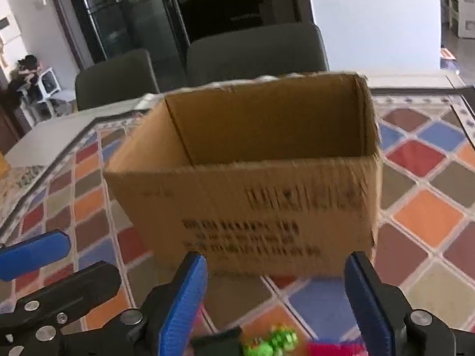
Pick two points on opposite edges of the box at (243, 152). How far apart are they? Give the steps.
Real size ≈ 19.7 cm
Edge pixels: (243, 84), (243, 272)
Apparent size = 272 − 84 = 188 px
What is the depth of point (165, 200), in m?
0.24
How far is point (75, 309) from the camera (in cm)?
9.9
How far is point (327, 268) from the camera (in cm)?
27.2
